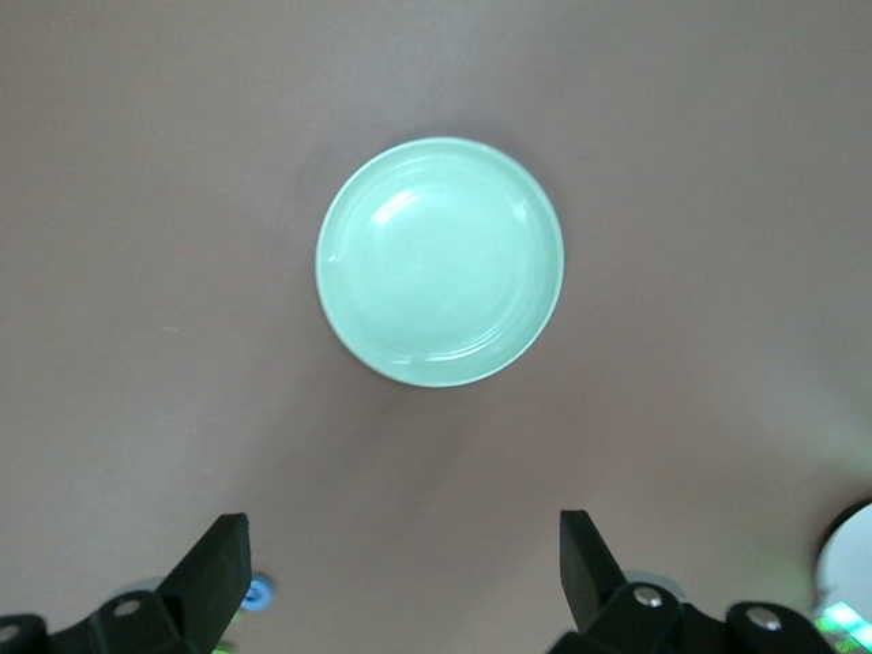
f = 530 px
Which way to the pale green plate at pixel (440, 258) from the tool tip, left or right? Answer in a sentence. For the pale green plate, it's right.
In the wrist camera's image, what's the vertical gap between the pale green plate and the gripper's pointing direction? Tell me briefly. Estimate: 8.6 cm up.
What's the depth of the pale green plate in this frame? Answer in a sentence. The depth is 44.3 cm.
